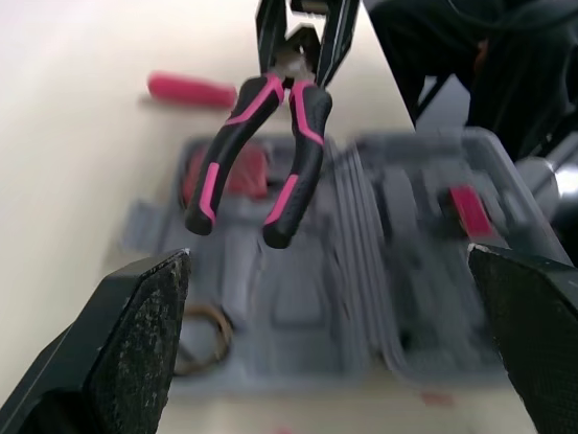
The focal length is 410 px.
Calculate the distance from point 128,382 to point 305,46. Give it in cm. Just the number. 21.2
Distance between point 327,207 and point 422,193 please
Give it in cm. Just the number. 6.7
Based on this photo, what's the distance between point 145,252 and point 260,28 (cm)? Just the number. 14.6
